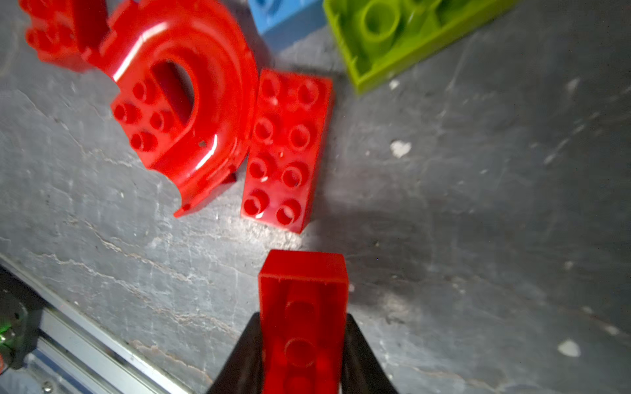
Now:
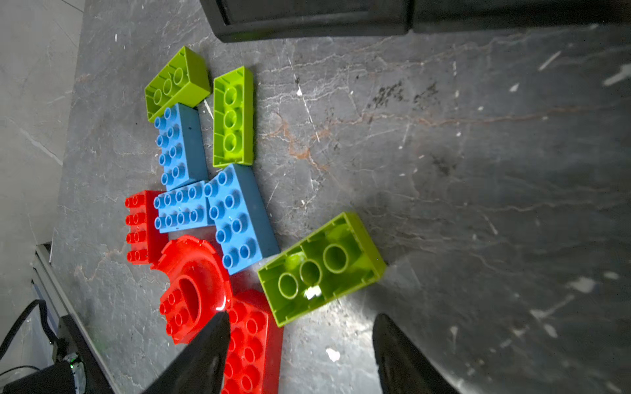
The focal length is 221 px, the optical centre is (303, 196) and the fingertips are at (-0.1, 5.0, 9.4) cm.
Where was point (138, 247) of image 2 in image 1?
[50, 24]
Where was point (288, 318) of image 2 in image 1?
[375, 67]
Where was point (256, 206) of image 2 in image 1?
out of view
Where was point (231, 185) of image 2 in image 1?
out of view
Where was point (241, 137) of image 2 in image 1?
out of view
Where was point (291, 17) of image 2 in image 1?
out of view
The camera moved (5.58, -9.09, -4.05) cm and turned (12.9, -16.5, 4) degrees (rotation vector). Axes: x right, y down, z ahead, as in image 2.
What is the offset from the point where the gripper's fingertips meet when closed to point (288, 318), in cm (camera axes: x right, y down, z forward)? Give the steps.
In image 1: (375, 67)
Lens distortion: small
Without the rotation = (375, 67) rotated by (-12.9, 16.5, -4) degrees = (434, 108)
Parallax in y = 108 - 318 = -210 px
Pixels from centre = 108 - 196 = -88 px
Depth = (focal length · move down - pixels from centre · move ahead) / parallax = (221 · (-9.09) - (-88) · (-4.05)) / (-210) = (-2008.89 - 356.4) / (-210) = -2365.29 / (-210) = 11.3 cm
Right of the camera ≈ -0.8 cm
Down from the camera ≈ 5.8 cm
From the fingertips = (right, down, depth) - fingertips = (-0.8, 5.8, 11.3) - (-0.1, 5.0, 9.4) = (-0.7, 0.8, 1.9) cm
Between the fingers? maybe
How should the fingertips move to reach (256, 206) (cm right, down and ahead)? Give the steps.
In image 1: out of view, so can't triangulate
Depth ≈ 14.9 cm
Right of the camera = (x - centre x) · depth / focal length = (256 - 303) · 14.9 / 221 = -3.2 cm
Down from the camera = (y - centre y) · depth / focal length = (206 - 196) · 14.9 / 221 = 0.7 cm
From the fingertips = (right, down, depth) - fingertips = (-3.2, 0.7, 14.9) - (-0.1, 5.0, 9.4) = (-3.1, -4.3, 5.5) cm
Between the fingers? no
